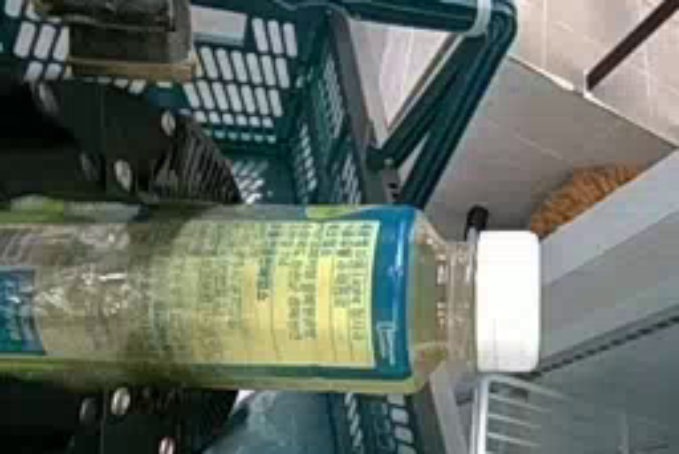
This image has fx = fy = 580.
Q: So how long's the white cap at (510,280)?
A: about 3.9 cm
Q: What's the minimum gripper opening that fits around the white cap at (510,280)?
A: about 1.7 cm
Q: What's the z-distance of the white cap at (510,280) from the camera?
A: about 15.6 cm
